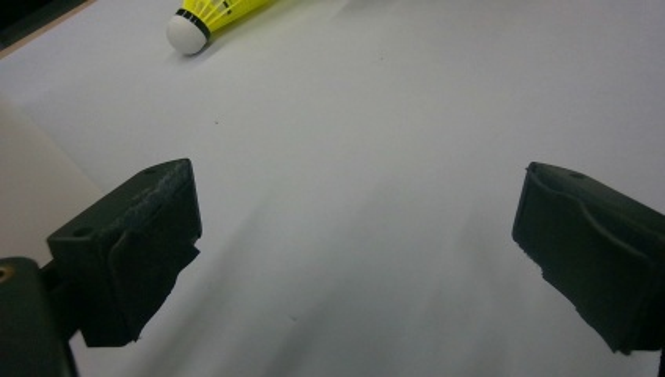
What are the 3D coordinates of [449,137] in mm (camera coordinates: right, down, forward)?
(54, -24, 156)

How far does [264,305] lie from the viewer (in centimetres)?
12.4

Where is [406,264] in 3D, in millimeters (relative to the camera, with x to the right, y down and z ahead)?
(27, 27, 123)

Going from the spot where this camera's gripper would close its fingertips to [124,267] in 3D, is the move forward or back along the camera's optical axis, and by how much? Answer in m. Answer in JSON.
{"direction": "back", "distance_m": 0.048}

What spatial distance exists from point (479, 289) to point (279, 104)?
0.140 m

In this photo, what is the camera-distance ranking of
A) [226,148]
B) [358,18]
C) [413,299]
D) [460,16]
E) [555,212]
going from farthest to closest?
[358,18] → [460,16] → [226,148] → [413,299] → [555,212]

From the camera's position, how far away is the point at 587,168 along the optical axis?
0.133 m

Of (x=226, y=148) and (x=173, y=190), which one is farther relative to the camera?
(x=226, y=148)

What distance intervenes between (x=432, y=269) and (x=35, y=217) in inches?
7.81

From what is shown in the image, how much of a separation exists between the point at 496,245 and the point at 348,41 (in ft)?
0.529

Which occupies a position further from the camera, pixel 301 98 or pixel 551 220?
pixel 301 98

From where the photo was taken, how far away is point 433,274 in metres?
0.119

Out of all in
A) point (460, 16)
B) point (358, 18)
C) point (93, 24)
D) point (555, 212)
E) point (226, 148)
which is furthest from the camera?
point (93, 24)

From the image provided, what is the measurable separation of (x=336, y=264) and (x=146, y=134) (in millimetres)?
148

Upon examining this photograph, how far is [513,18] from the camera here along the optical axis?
0.203 metres

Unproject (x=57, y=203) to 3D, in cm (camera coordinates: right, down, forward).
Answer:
(-14.6, 0.8, 17.9)

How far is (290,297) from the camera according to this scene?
123 mm

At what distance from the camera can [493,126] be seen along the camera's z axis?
0.155 m

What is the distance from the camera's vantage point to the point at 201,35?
23.5 cm

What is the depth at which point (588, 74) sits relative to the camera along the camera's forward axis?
0.536ft

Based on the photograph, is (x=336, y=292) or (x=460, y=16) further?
(x=460, y=16)

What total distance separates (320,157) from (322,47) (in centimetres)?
9.9

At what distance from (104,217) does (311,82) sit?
158mm

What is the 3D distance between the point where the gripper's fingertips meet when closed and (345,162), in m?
0.049

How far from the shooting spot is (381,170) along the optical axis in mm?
151

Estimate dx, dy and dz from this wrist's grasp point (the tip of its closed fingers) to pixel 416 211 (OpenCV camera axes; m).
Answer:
(0.024, 0.007, 0.024)

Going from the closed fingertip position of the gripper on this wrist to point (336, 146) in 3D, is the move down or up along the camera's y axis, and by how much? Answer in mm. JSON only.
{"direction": "up", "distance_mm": 22}
